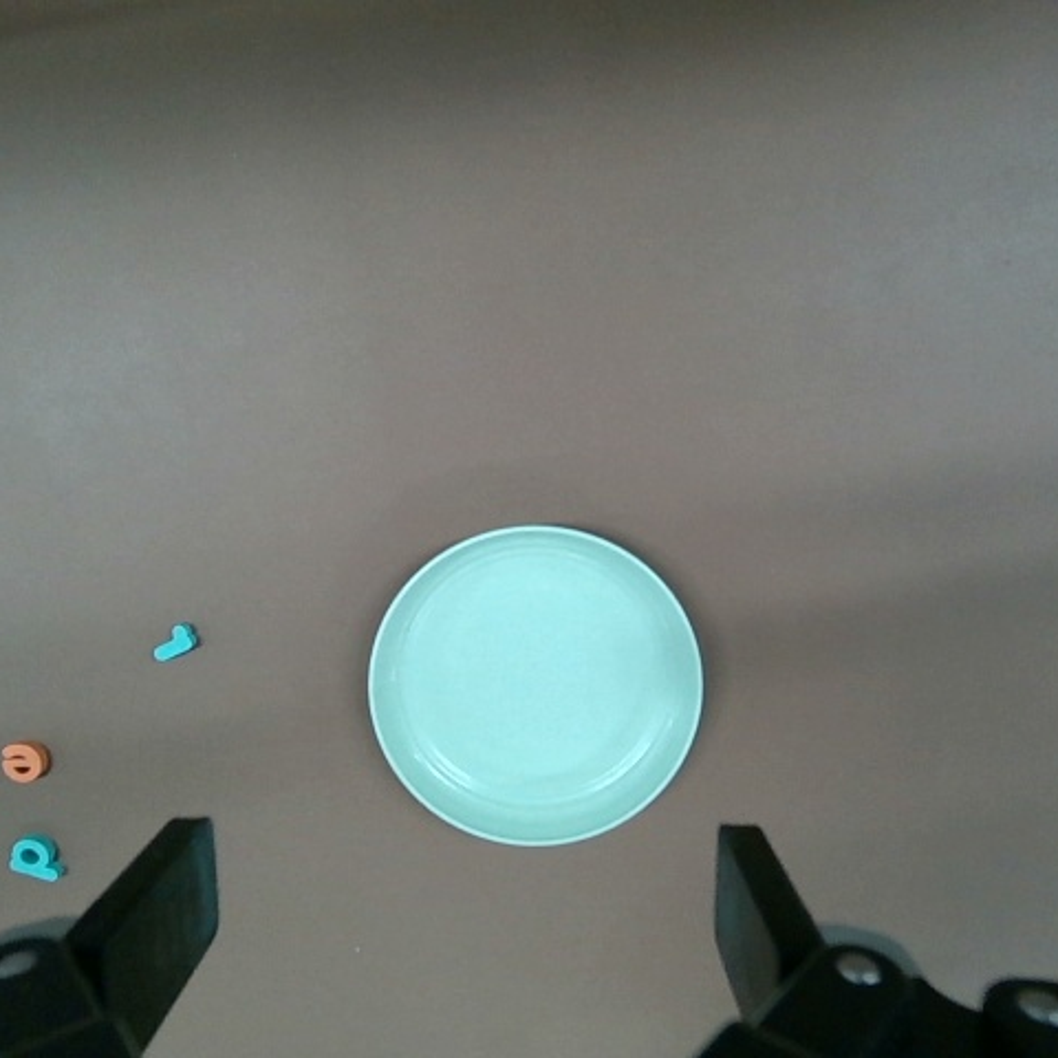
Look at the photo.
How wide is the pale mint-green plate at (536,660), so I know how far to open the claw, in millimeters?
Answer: Just about 198 millimeters.
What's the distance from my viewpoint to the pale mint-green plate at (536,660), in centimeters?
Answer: Looks like 52.4 centimeters.
